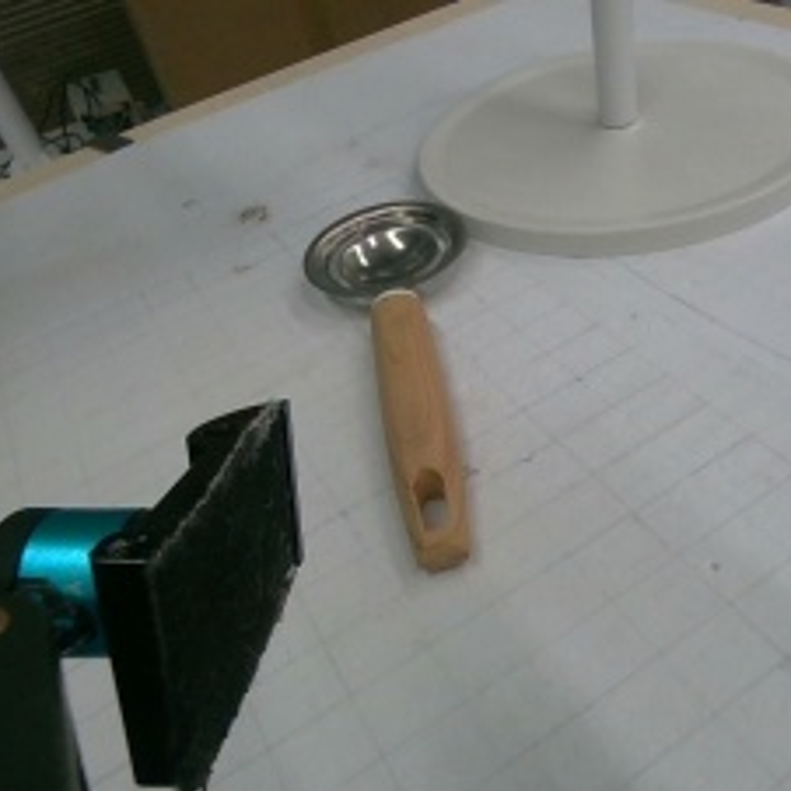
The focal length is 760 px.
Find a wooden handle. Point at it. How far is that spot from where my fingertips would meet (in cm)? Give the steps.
Where the fingertips would meet: pixel (536, 462), depth ≈ 11.2 cm
Wooden handle: pixel (428, 463), depth ≈ 23.3 cm
Forward = object depth − fingertip depth = 23.3 − 11.2 = 12.1 cm
Right of the fingertips ≈ -2.3 cm
Down from the fingertips ≈ 0.7 cm
Total distance = √(forward² + right² + down²) = √(12.1² + (-2.3)² + 0.7²) = 12.3 cm
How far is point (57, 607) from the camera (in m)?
0.07
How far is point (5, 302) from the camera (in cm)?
39.3
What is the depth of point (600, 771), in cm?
17.5
